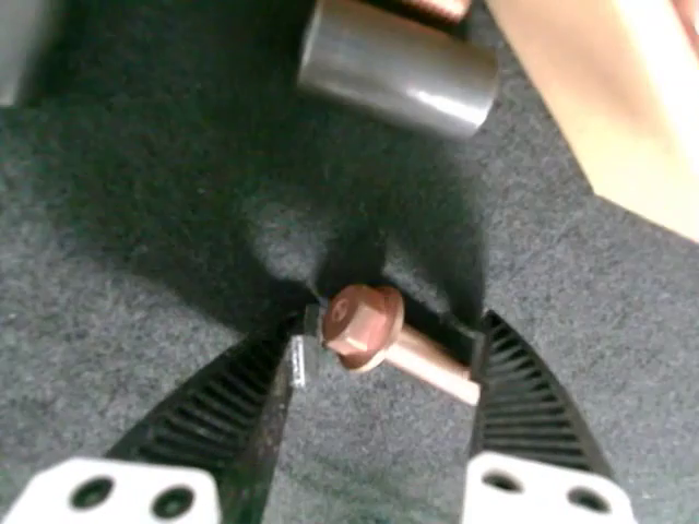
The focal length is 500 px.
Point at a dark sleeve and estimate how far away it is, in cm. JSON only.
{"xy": [395, 68], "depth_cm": 8.5}
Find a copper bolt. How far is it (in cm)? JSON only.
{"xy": [377, 333], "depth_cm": 10.1}
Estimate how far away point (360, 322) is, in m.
0.100
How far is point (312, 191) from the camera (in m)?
0.101
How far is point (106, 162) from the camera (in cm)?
9.4
